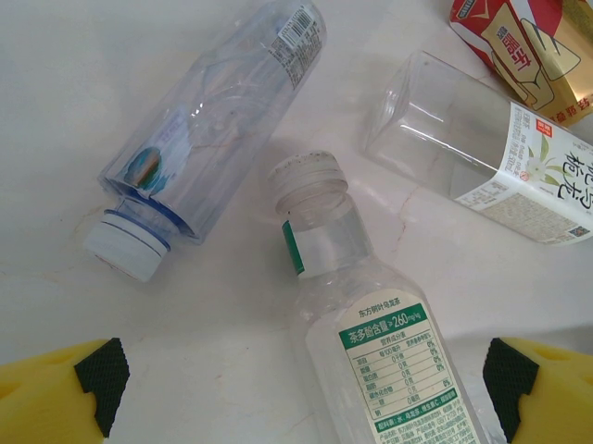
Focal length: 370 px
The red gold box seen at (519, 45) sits 0.30 metres from the gripper's fingertips.
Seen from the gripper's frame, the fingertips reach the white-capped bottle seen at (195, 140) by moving 0.05 metres left, 0.03 metres up and 0.10 metres forward.
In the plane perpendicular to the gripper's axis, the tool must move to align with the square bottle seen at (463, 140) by 0.10 metres right and 0.02 metres up.
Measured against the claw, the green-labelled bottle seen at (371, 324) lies right.
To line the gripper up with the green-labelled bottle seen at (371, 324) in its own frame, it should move 0.03 metres right and 0.03 metres down.
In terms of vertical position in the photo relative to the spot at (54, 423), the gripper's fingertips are further up.
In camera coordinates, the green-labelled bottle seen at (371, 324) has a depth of 0.15 metres.
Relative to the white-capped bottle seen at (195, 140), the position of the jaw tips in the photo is lower.
